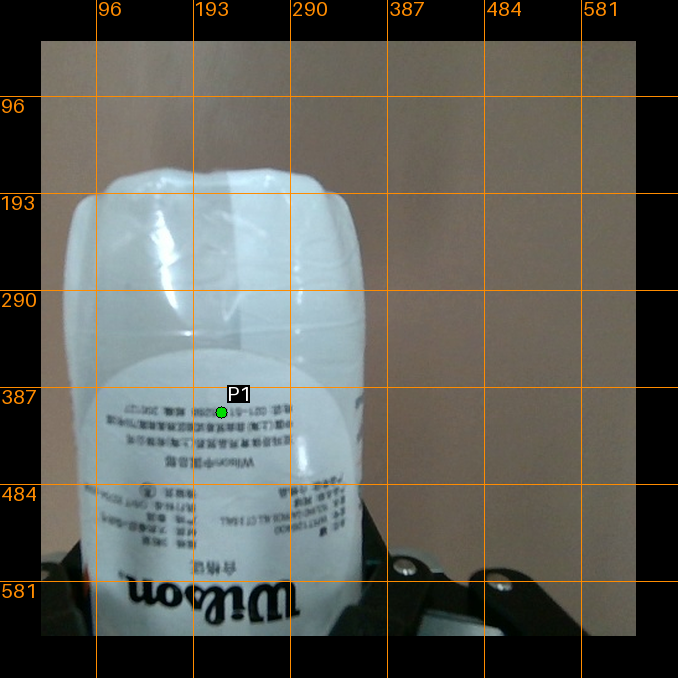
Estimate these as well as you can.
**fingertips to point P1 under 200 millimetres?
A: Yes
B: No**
A

